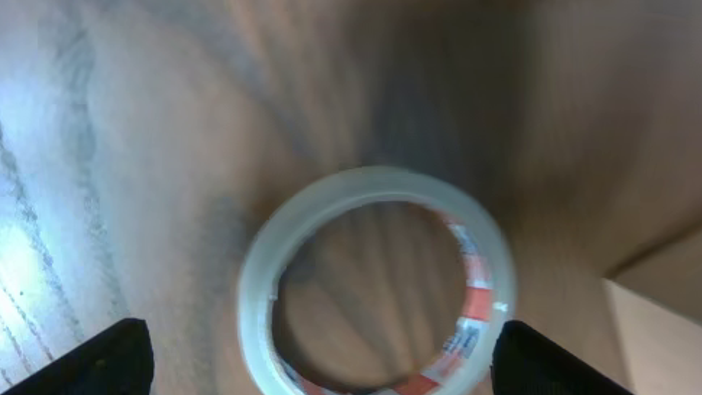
> At which pixel can you see the loose tape roll, and how far away, in cm?
[377, 298], 16.8 centimetres
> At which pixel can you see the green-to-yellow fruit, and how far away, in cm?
I'd need a view that shows the green-to-yellow fruit, and this one doesn't.
